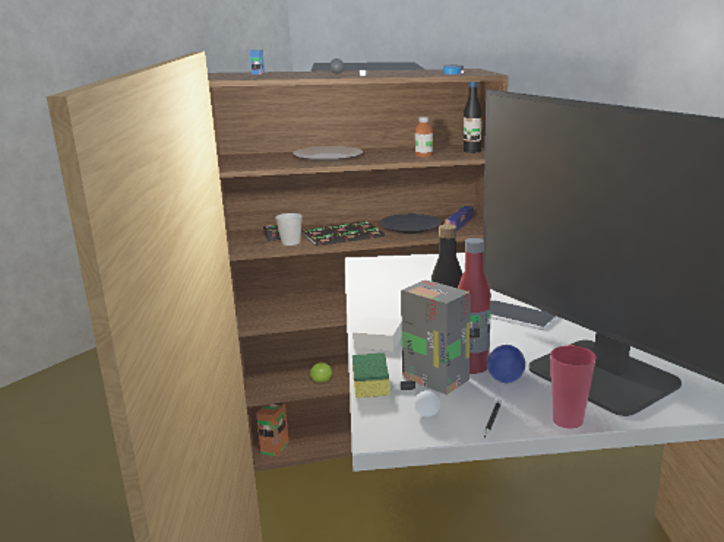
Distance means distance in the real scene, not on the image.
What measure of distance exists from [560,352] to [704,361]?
8.28 inches

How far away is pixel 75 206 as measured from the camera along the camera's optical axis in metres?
0.862

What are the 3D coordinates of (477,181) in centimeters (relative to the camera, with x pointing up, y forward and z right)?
(32.6, 256.2, 41.9)

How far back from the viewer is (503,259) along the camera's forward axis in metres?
1.305

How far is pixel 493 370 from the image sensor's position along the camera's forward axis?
1144 mm

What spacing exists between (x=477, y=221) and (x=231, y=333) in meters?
1.095

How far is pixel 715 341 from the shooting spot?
3.160 ft

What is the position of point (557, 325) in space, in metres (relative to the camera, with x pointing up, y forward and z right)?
(-0.107, 1.372, 0.388)

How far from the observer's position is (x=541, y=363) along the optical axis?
1204 mm

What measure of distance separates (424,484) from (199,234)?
1326 millimetres

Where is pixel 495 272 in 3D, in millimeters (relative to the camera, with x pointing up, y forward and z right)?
(-2, 1333, 252)

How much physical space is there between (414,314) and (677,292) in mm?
409

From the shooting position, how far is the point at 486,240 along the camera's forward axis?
1.334m

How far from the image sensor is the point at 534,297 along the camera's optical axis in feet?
4.126

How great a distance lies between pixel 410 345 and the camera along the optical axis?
116.8 cm

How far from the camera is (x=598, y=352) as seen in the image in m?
1.169
